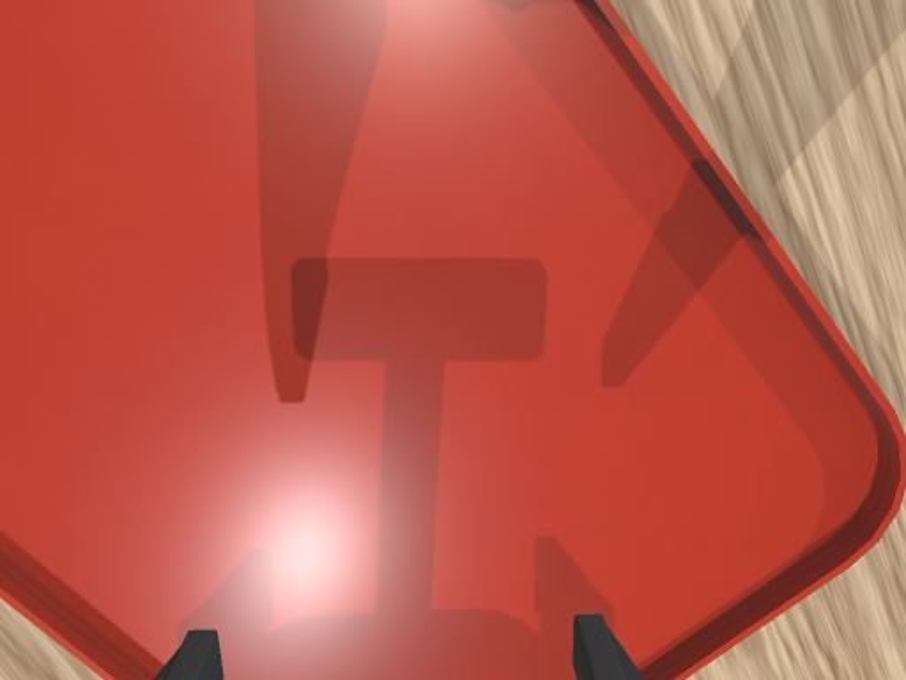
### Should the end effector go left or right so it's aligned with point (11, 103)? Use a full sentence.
With respect to the fingers, point (11, 103) is located on the left.

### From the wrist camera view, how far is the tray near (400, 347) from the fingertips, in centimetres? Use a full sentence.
Measured at the fingertips, my distance to the tray near (400, 347) is 7.5 cm.

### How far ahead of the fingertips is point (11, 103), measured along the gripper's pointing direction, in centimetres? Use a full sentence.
Depth-wise, along the approach, point (11, 103) lies in front of the fingers by 5.5 cm.

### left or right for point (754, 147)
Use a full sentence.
To line up with point (754, 147), the gripper must shift right.

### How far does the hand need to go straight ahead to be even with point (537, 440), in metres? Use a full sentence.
The forward offset of point (537, 440) from the gripper's fingertips along the gripper's pointing direction is 0.057 m.

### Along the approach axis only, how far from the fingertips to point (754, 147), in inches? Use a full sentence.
Along the tool axis, point (754, 147) sits beyond the tool tip by 2.4 in.

